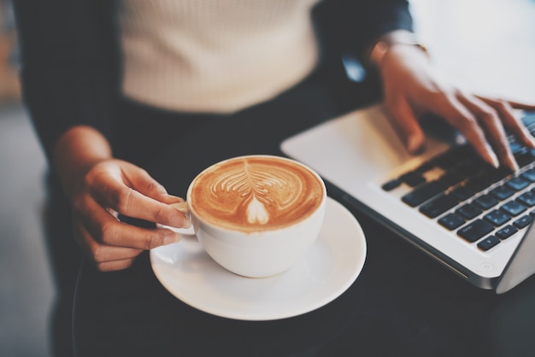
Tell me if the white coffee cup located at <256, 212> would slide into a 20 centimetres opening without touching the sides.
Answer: yes
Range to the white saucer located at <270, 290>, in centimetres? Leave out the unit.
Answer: 52.5
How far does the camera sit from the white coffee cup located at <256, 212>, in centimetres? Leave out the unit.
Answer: 52.7
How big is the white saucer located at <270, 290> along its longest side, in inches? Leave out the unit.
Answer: 5.9
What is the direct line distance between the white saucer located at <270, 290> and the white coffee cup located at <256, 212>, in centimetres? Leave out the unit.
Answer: 5.9
